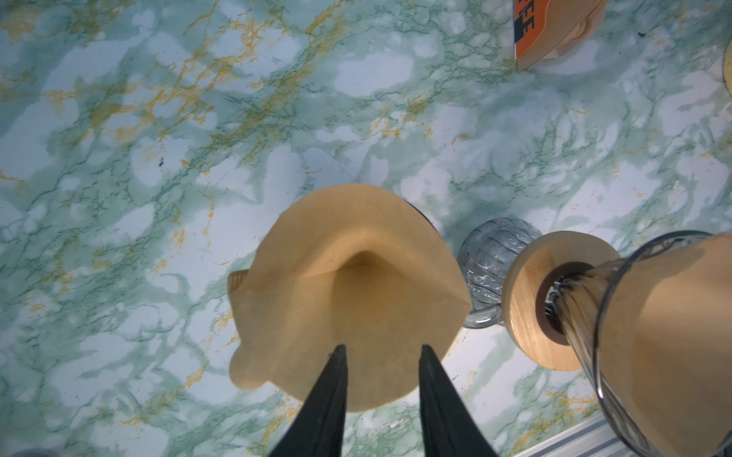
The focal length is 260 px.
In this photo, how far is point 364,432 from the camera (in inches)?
11.73

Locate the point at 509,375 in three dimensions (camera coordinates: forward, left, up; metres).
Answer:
(0.311, -0.155, -0.187)

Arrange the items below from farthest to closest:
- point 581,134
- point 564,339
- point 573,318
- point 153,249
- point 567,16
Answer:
point 581,134
point 153,249
point 567,16
point 564,339
point 573,318

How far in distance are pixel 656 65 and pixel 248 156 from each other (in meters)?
0.475

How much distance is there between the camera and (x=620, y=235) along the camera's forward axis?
31.2 centimetres

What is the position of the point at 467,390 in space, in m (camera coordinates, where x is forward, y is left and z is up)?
(0.307, -0.102, -0.202)

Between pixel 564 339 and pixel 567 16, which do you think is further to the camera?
pixel 567 16

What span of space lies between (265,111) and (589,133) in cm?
36.1

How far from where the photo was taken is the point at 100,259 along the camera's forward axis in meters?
0.256

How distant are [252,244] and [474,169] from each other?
9.94 inches

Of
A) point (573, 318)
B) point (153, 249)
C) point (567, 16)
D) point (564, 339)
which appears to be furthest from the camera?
point (153, 249)

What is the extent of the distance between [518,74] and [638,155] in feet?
0.580

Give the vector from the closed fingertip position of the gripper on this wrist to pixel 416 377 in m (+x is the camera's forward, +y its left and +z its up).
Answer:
(0.022, -0.017, -0.020)

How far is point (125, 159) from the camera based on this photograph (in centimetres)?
25.2

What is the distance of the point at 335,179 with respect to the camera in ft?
0.896

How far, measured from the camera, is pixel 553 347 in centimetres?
19.2

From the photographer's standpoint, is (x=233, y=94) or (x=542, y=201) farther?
(x=542, y=201)

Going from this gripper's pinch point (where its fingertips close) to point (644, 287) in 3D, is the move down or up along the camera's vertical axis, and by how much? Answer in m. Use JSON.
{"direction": "up", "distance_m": 0.018}

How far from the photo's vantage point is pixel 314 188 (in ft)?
0.891

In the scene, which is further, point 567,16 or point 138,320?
point 138,320

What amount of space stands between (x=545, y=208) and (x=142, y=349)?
0.462 meters

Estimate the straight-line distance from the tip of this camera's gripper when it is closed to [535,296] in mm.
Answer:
148

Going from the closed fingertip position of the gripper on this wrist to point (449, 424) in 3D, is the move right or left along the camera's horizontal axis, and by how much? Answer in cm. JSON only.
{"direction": "right", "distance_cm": 1.8}

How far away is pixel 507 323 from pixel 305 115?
25.5cm

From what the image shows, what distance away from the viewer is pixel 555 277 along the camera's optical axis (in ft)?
0.619

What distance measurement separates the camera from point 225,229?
0.266 meters

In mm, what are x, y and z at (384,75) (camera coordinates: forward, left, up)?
(270, -2, 134)
